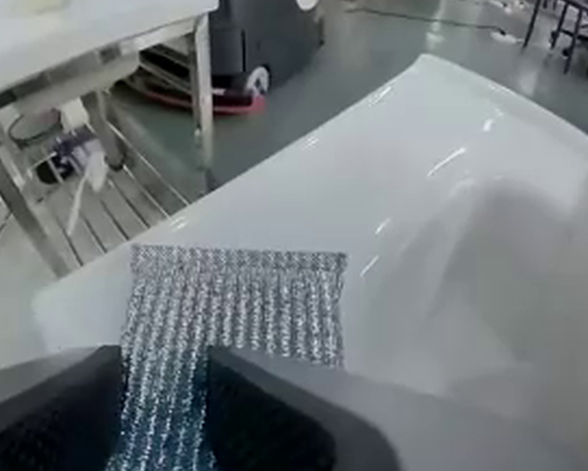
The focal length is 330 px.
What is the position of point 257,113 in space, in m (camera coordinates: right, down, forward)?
(-0.106, -0.400, 1.049)

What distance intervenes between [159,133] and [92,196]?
31.6cm

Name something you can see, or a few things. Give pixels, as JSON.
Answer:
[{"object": "silver mesh scrubber", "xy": [233, 304]}]

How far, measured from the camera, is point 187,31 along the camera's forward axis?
0.487 m

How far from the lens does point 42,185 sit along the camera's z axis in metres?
0.948

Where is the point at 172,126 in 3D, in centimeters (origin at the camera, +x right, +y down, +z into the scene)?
(-39.7, -36.9, 101.6)

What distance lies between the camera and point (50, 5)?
53.4 centimetres

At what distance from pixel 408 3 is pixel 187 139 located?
227.9 centimetres

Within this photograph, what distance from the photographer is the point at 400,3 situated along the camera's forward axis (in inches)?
86.61

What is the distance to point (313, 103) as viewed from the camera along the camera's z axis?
1.147 meters

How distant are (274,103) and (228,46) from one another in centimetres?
28.4

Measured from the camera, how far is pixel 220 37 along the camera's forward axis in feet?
2.762

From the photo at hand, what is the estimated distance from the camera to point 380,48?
155.1 centimetres

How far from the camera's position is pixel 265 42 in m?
0.967
